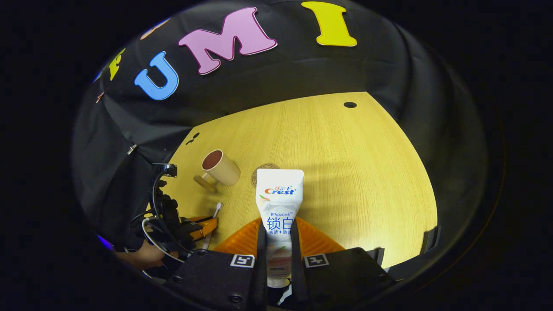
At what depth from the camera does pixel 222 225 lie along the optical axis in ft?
0.993

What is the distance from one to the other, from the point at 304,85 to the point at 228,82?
35.3 centimetres

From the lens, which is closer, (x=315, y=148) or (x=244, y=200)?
(x=244, y=200)

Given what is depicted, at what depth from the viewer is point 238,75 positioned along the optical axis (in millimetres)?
517

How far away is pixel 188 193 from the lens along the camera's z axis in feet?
1.413

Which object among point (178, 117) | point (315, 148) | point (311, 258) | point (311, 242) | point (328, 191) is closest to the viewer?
point (311, 258)

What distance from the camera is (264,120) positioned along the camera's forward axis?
0.588 m

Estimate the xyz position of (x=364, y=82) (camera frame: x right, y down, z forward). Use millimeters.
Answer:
(395, -379, 458)

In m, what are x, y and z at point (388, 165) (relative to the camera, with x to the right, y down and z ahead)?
(0.268, 0.025, 0.255)

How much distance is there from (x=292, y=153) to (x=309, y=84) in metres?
0.400

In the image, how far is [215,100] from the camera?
2.149 feet

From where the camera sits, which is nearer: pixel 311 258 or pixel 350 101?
pixel 311 258

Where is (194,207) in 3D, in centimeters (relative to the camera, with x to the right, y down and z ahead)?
(-27.5, 19.5, 37.5)

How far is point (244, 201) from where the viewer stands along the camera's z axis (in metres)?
0.336

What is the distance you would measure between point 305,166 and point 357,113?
31.0 cm

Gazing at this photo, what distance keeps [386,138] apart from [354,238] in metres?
0.311

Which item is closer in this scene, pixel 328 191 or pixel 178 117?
pixel 328 191

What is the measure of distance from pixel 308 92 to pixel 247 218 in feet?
2.050

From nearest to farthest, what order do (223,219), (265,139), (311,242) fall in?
(311,242)
(223,219)
(265,139)

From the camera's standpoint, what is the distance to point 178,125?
78.9 cm

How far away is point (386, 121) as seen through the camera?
34.6cm

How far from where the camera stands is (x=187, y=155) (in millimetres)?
633

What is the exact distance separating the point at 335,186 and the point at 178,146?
1.091 metres
